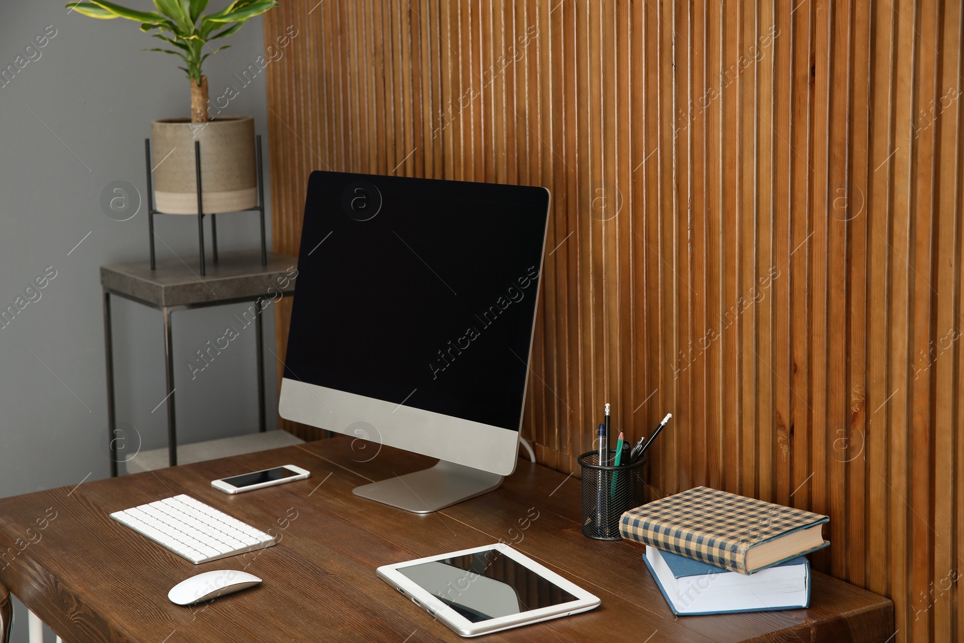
To pick up the black metal plant stand near <202, 207>, how wide is it across? Measure in meters.
=> ~0.25 m
Give the true size of the checkered book cover along its longest axis. Measure in meters.
=> ~0.26 m
Can u tell how long the computer monitor stand near <431, 487> is
Measure in meters.
=> ~0.22 m
Between the black metal plant stand near <202, 207> and the checkered book cover, which is further from where the shot was taken?
=> the black metal plant stand
Depth estimate for the computer monitor stand near <431, 487>, please. Measure in meters.
=> ~2.16 m
